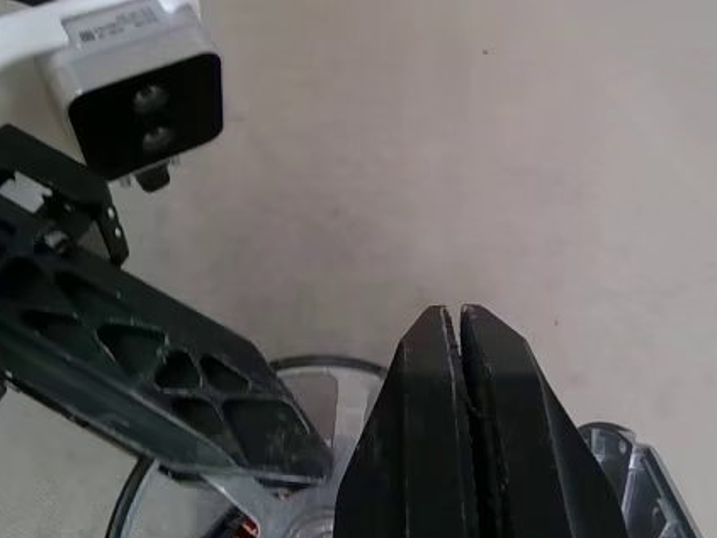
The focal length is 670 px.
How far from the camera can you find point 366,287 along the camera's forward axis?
0.862ft

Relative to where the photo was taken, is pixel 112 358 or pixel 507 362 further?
pixel 112 358

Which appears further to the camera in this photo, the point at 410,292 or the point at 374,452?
the point at 410,292

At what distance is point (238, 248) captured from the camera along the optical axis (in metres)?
0.262

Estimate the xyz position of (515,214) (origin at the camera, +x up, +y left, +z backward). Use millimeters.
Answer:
(24, -69, -292)

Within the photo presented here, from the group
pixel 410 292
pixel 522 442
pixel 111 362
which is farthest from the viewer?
pixel 410 292

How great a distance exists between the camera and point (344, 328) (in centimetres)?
25.2

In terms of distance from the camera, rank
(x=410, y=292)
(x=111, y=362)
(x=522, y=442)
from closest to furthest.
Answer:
1. (x=522, y=442)
2. (x=111, y=362)
3. (x=410, y=292)

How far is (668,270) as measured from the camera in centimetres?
29.0

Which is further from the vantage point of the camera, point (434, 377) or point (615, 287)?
point (615, 287)

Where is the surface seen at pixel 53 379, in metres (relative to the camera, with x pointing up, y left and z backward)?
(-0.019, 0.053, -0.120)

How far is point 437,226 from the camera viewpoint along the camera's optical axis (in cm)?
28.2

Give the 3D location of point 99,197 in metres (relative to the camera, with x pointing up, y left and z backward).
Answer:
(0.015, 0.053, -0.137)

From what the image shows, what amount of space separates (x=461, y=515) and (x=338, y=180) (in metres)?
0.231

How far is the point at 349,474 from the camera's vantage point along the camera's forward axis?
0.070 meters

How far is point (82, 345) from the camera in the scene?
118 millimetres

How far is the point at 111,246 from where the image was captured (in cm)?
14.9

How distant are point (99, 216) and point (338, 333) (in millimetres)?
125

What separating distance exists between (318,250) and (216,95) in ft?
0.375

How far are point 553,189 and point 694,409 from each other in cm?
11.0

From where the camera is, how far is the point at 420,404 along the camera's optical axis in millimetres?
74

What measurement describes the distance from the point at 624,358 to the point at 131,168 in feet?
0.654
